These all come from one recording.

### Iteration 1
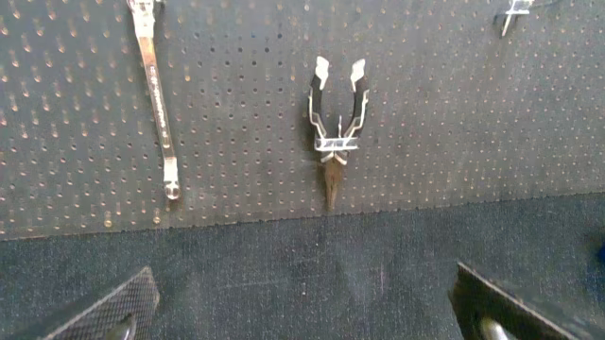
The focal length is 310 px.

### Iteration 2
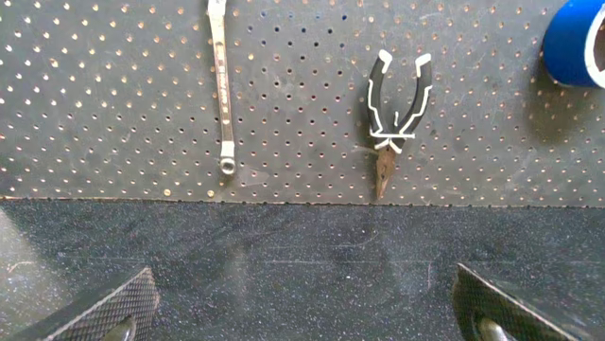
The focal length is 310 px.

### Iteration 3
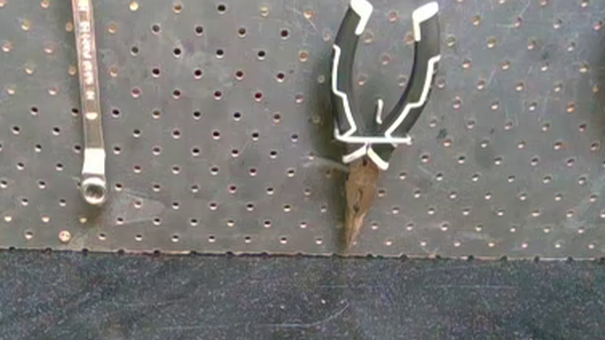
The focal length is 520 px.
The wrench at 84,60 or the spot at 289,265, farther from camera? spot at 289,265
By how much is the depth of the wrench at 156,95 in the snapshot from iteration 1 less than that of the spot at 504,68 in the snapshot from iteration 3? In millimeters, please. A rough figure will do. 76
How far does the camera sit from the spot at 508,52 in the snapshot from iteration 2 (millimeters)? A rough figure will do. 307
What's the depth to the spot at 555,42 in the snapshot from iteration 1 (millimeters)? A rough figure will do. 343
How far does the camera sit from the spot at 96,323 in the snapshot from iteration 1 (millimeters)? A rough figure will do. 75
